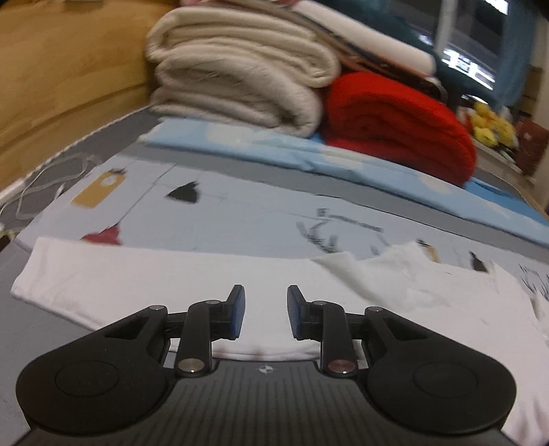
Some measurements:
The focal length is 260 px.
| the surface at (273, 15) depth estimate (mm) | 560 |
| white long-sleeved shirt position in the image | (394, 294) |
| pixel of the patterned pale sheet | (240, 213) |
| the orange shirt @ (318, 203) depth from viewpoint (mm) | not visible |
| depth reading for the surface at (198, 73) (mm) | 631 |
